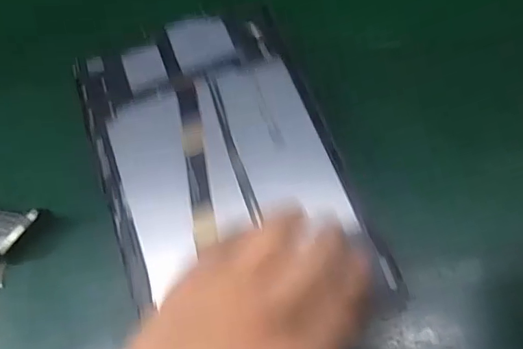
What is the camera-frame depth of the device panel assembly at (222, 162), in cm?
32.2
